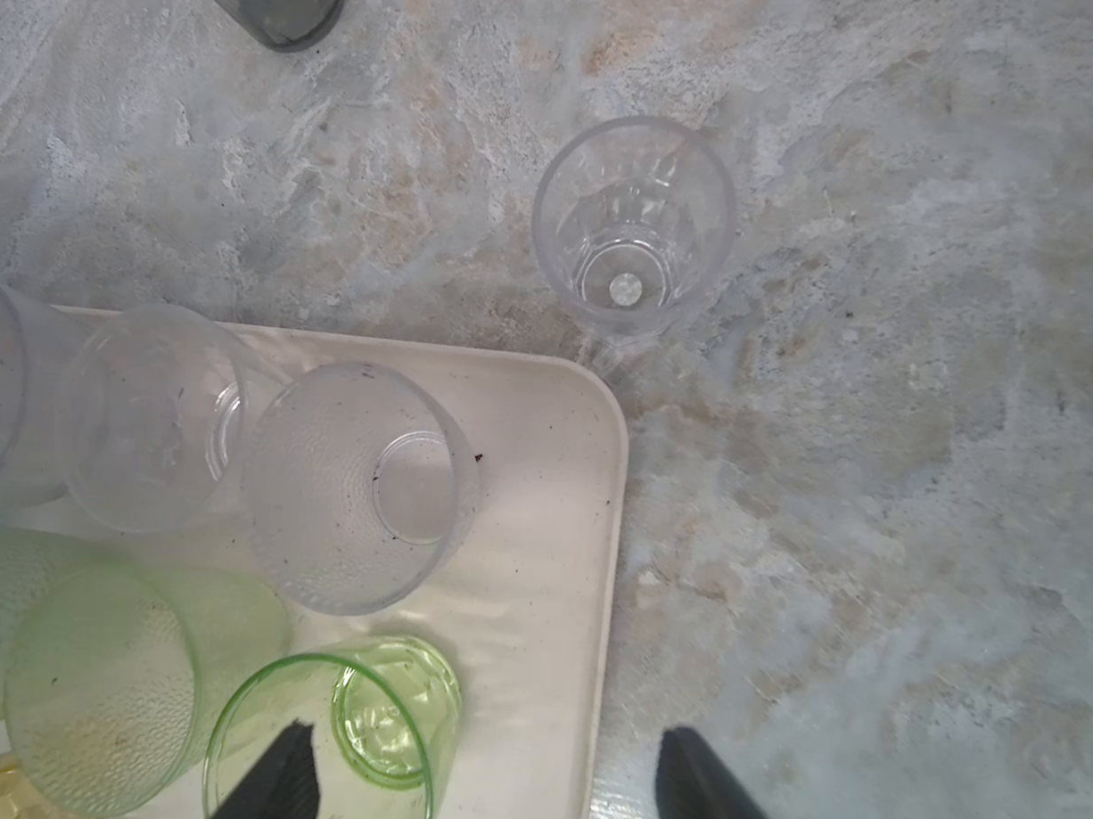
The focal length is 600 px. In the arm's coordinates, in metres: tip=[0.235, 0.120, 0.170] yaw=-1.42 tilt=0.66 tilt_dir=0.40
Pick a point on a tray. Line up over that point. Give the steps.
Tray: at (512, 610)
Where the gripper would land: (556, 616)
Error right in the picture: about -0.019 m
Error up in the picture: about 0.003 m
Picture right, in the arm's axes = (cos(yaw), sin(yaw)) = (cos(-1.42), sin(-1.42)) = (0.150, -0.989)
Picture up, in the arm's axes = (-sin(yaw), cos(yaw)) = (0.989, 0.150)
Move = error right * picture right + error up * picture up = -0.019 * (0.150, -0.989) + 0.003 * (0.989, 0.150) = (0.000, 0.019) m
Goal = tip + move = (0.235, 0.120) + (0.000, 0.019) = (0.235, 0.139) m
Distance to move = sqrt(0.000^2 + 0.019^2) = 0.019 m
Lined up before moving (within 0.02 m)? 0.019 < 0.02, so yes
